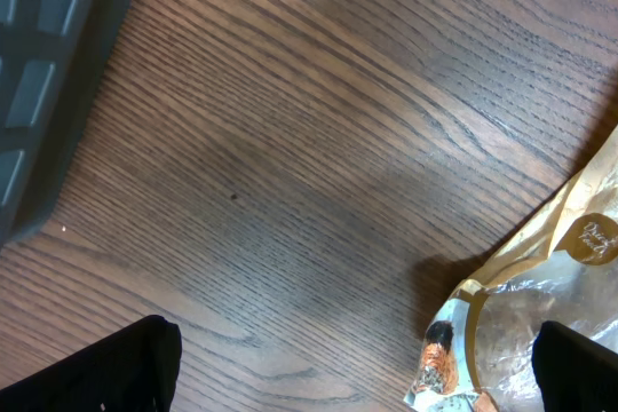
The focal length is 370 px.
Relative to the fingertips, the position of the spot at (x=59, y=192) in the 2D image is higher.
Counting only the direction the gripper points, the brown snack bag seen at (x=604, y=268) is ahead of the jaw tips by 2.4 inches.
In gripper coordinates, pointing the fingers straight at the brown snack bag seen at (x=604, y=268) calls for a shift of 4.3 inches to the right and 0.9 inches down.
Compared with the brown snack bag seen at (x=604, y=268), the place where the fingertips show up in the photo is lower.
